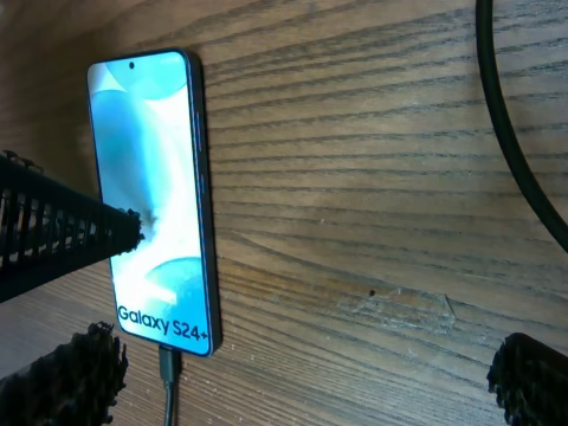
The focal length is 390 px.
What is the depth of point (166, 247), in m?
0.201
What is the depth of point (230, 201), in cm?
18.9
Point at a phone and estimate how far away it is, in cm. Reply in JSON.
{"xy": [146, 84], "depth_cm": 18.5}
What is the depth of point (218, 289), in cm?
20.3
